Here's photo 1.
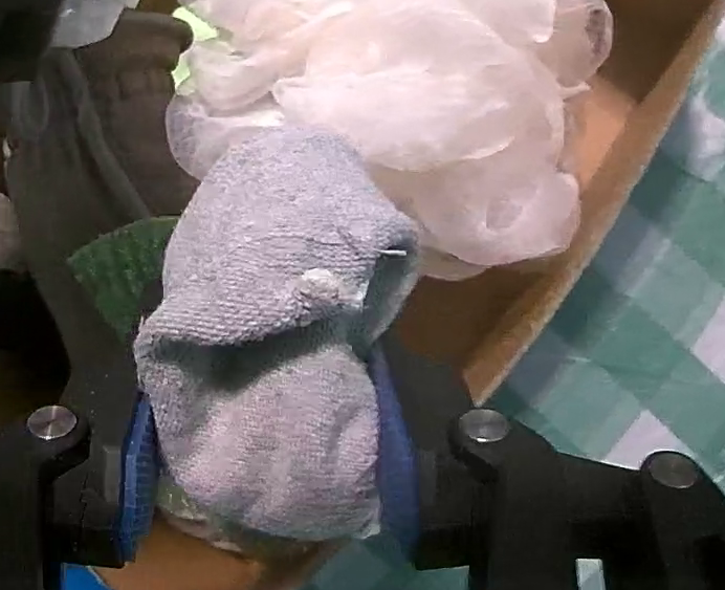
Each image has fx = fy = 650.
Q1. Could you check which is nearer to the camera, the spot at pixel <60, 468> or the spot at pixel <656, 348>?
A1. The spot at pixel <60, 468>.

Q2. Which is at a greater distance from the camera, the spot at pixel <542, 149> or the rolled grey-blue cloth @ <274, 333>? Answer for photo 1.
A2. The spot at pixel <542, 149>.

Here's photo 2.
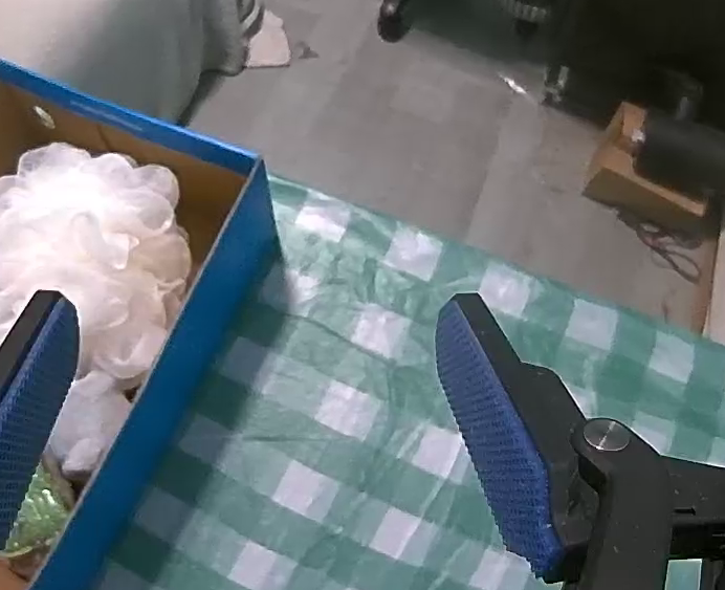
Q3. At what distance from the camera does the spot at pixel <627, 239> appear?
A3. Around 125.2 centimeters.

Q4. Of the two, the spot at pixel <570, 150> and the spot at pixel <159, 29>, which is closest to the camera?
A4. The spot at pixel <159, 29>.

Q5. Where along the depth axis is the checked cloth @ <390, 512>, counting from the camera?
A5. Around 40.7 centimeters.

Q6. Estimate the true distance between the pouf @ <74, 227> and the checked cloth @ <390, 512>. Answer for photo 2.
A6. Around 26.1 centimeters.

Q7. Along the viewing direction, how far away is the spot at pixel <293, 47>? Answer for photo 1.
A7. Around 15.9 centimeters.

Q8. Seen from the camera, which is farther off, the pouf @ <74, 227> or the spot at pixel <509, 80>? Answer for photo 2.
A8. The spot at pixel <509, 80>.

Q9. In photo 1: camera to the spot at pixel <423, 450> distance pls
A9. Around 8.6 centimeters.

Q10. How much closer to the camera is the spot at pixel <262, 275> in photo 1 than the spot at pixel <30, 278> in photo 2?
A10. 22.7 centimeters.

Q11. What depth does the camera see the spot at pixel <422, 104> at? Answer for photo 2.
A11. Around 134.3 centimeters.

